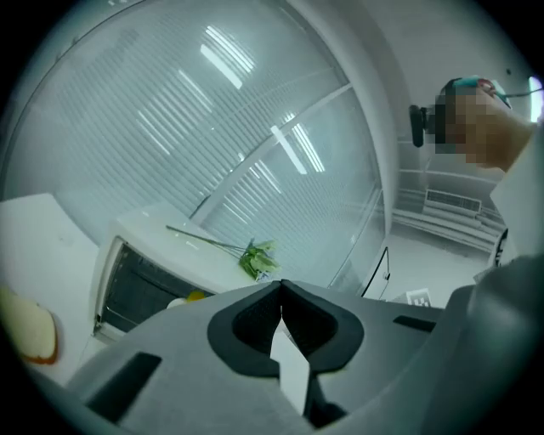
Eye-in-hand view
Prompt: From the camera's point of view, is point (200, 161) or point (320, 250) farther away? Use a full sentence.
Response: Between point (320, 250) and point (200, 161), the greater distance from the camera belongs to point (320, 250).

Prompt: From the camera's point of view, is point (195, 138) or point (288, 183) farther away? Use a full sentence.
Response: Between point (288, 183) and point (195, 138), the greater distance from the camera belongs to point (288, 183).

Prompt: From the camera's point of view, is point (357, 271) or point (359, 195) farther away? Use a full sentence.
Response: Between point (359, 195) and point (357, 271), the greater distance from the camera belongs to point (357, 271).

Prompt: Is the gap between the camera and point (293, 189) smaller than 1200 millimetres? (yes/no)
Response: Yes.

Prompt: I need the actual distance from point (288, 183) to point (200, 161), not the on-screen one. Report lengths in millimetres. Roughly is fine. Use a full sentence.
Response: Measured point to point, point (288, 183) and point (200, 161) are 366 millimetres apart.

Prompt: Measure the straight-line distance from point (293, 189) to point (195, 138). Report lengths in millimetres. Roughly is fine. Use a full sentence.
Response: A straight line from point (293, 189) to point (195, 138) would be 444 millimetres long.

